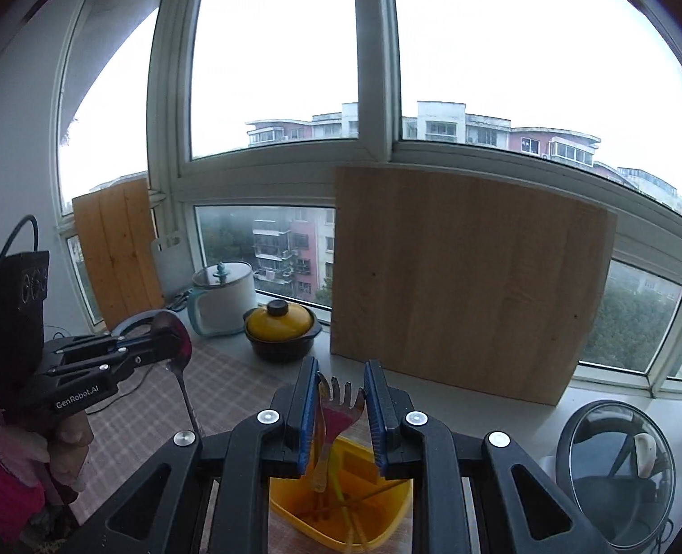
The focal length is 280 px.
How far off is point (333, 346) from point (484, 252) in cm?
38.4

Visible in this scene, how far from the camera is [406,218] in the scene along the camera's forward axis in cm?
47.8

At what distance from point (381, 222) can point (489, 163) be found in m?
0.25

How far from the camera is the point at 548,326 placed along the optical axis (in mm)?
399

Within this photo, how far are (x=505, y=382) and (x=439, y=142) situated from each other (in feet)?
1.66

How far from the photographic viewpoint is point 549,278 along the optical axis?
0.38m

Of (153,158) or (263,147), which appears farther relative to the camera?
(153,158)

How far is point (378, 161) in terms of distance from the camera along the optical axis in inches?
19.63

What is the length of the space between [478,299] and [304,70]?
24.81 inches

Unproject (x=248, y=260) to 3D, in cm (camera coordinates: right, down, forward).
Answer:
(-29.3, -5.3, 83.9)

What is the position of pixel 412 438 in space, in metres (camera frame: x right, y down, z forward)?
(0.022, 0.048, 0.071)

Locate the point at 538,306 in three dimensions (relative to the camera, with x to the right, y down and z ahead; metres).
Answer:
(0.356, 0.048, 0.404)

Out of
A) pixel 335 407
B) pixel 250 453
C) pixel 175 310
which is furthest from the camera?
pixel 175 310

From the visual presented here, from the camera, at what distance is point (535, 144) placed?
0.41 metres

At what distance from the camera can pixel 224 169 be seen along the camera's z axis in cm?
66.7

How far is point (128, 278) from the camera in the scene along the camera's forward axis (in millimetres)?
677

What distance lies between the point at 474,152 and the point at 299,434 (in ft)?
1.80

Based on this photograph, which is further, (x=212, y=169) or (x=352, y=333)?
(x=212, y=169)

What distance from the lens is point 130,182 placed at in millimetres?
628

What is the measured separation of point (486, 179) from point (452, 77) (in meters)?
0.25

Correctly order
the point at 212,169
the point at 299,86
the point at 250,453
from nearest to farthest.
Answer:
the point at 250,453, the point at 299,86, the point at 212,169

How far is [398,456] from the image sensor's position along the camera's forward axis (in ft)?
0.21

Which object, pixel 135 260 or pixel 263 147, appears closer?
pixel 263 147
